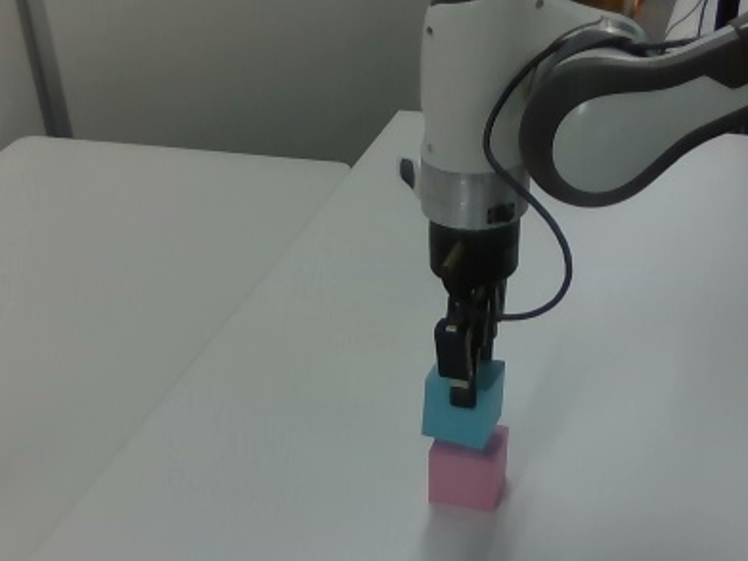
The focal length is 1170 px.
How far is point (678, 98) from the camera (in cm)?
76.3
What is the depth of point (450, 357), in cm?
97.4
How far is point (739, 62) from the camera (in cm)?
75.0
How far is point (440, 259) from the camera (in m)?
0.957
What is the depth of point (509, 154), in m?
0.890
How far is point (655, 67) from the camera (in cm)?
76.2
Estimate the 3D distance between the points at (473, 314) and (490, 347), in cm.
9.1
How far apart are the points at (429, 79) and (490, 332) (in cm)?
25.9
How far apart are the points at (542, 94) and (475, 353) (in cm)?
26.7
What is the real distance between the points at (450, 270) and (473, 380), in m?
0.109
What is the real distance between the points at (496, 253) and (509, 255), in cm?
1.6
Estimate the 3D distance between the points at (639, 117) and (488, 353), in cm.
33.1
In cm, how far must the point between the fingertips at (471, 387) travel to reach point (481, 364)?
2.7
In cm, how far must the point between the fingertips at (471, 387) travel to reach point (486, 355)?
3.3
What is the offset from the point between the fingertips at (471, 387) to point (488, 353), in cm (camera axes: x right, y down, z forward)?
1.6, -3.1, 0.2
